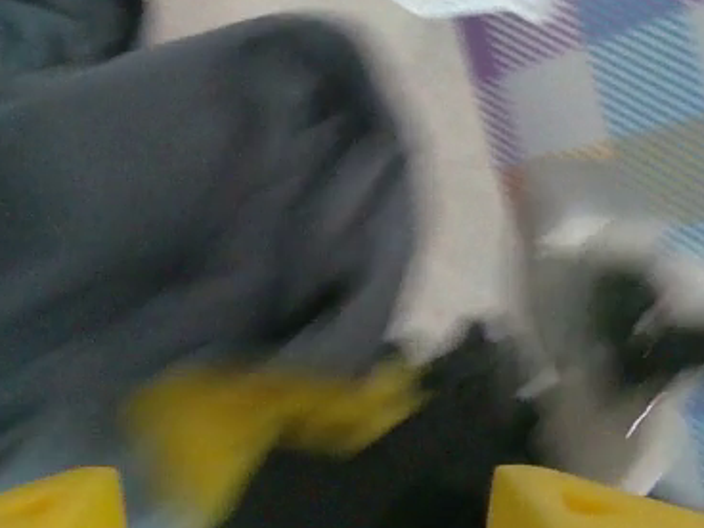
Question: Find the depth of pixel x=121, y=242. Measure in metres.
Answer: About 0.200 m

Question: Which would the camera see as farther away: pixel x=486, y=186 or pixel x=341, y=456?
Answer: Pixel x=486, y=186

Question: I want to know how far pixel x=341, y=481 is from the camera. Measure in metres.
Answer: About 0.161 m

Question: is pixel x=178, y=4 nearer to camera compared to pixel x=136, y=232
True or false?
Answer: False

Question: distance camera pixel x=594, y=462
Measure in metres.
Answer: About 0.159 m

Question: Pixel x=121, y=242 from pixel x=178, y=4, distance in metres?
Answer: About 0.300 m

